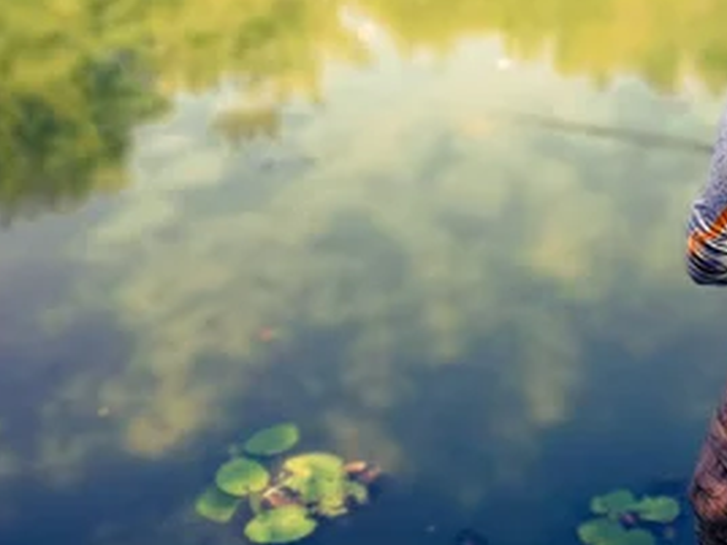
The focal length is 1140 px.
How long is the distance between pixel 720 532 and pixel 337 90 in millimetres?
4811

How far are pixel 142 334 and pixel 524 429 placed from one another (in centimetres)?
154

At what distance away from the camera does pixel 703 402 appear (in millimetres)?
3841

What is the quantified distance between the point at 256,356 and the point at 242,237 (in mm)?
943

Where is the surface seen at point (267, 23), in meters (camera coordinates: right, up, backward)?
(-0.63, 1.67, -7.64)

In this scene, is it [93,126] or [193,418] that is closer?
[193,418]

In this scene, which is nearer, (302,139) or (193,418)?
(193,418)

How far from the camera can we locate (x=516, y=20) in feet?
24.7

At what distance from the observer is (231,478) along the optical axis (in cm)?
361

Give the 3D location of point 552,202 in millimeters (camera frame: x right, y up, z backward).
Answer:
(877, 328, -5219)

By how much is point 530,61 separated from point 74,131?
8.82 ft

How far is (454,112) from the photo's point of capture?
20.4 feet

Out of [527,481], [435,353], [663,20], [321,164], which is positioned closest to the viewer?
[527,481]

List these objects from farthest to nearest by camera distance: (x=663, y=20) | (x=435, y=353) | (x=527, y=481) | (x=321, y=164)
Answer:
(x=663, y=20) > (x=321, y=164) > (x=435, y=353) > (x=527, y=481)

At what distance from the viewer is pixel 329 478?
361cm

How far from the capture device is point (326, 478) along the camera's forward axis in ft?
11.8

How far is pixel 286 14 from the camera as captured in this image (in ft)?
25.5

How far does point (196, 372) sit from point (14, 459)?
70 cm

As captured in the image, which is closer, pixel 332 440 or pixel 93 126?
pixel 332 440

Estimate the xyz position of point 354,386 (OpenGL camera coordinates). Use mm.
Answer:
(-30, -403, -4053)

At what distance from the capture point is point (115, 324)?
14.7 ft

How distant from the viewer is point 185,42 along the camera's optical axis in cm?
738

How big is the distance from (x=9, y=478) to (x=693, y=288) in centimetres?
262
